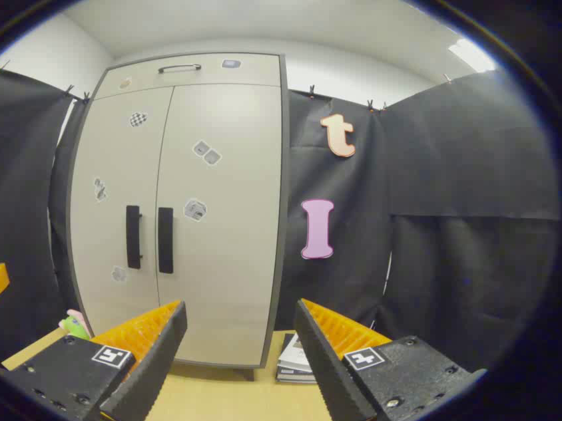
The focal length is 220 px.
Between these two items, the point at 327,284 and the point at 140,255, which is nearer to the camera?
the point at 140,255

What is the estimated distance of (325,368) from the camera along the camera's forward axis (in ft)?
0.246

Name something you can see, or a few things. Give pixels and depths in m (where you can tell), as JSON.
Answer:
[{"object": "small toy", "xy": [76, 324], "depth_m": 0.354}, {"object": "beige double-door shoe cabinet", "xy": [185, 177], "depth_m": 0.374}, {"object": "booklet", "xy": [297, 361], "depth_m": 0.486}, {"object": "bar handle", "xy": [179, 68], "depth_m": 0.381}, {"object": "wooden table", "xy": [226, 404]}]

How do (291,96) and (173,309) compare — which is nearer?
(173,309)

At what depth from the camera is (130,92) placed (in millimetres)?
348

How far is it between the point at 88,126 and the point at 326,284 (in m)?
1.171

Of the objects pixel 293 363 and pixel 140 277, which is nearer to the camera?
pixel 140 277

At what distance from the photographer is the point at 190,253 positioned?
14.73 inches

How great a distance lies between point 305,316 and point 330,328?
0.022m

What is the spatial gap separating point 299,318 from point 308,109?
1.133m

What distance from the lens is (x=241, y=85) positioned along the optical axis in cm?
40.3

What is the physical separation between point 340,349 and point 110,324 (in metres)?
0.586

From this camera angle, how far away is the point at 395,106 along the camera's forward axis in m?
0.996

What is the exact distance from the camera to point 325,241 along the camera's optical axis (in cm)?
98.2

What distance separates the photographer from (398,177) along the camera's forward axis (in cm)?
103.7

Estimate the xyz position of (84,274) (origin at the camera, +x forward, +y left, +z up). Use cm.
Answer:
(32.4, 45.9, -17.1)

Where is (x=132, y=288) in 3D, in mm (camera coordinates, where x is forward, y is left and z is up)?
(357, 319, -196)

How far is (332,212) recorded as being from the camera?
3.281 ft
